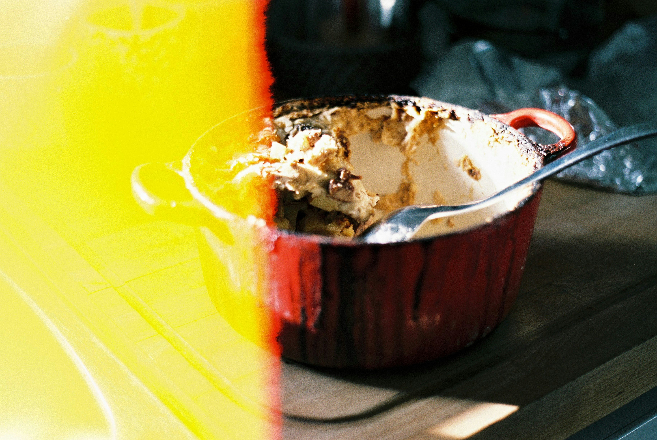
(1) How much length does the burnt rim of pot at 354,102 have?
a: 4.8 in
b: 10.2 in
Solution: b
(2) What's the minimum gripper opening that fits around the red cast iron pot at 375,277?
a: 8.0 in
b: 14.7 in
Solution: a
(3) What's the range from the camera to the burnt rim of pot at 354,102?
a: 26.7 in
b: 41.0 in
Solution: a
